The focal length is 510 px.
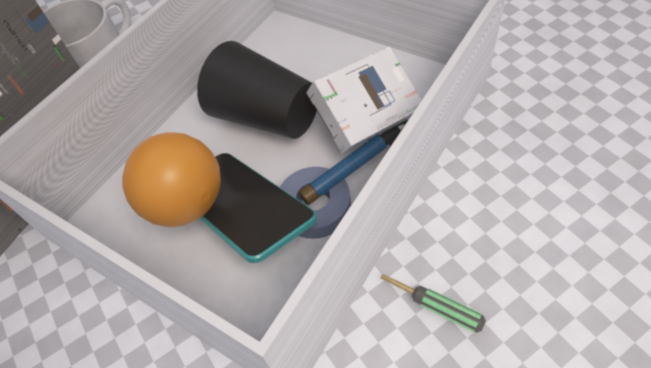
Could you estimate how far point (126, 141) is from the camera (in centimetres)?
54.2

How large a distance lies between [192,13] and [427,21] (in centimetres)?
25.5

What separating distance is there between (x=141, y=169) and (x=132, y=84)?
154mm

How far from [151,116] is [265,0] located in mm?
218

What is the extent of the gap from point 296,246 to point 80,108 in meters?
0.24

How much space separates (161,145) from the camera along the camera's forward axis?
41.0 cm

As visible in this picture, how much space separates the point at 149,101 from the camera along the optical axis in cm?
54.8

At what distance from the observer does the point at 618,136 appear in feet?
1.67

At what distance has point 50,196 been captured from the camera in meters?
0.49

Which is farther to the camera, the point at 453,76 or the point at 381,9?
the point at 381,9

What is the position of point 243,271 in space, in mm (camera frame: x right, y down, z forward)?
(-74, 79, 463)

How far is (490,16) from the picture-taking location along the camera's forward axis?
1.526 feet

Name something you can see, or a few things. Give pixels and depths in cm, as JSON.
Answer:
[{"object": "cup", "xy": [254, 92], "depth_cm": 49.3}, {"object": "marker", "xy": [348, 166], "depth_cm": 47.4}, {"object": "box", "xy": [364, 99], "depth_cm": 47.5}, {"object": "screwdriver", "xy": [443, 306], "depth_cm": 41.3}]

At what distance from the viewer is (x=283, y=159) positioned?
0.53 meters

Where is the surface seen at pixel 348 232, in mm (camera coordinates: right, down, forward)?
(16, 34, 351)

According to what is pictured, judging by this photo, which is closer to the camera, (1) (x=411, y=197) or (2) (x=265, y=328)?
(2) (x=265, y=328)

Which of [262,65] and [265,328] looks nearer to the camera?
[265,328]

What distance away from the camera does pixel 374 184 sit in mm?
361
